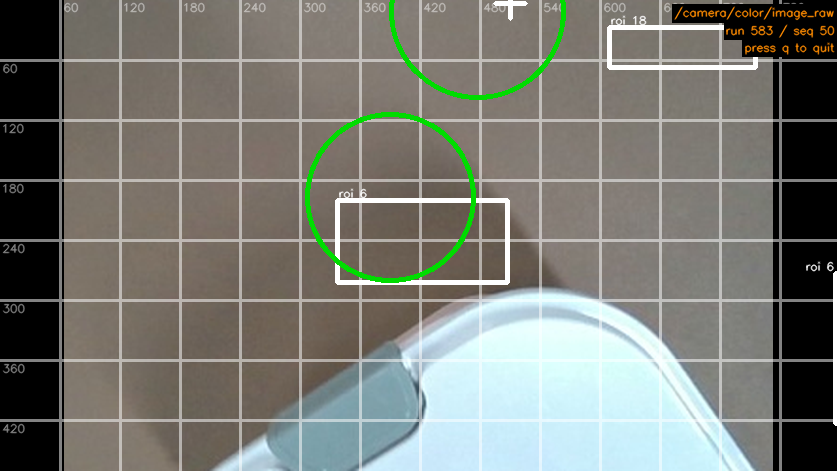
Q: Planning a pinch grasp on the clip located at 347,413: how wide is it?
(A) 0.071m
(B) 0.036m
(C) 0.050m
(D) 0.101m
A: (B) 0.036m
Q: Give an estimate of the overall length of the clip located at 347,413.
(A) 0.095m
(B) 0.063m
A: (B) 0.063m
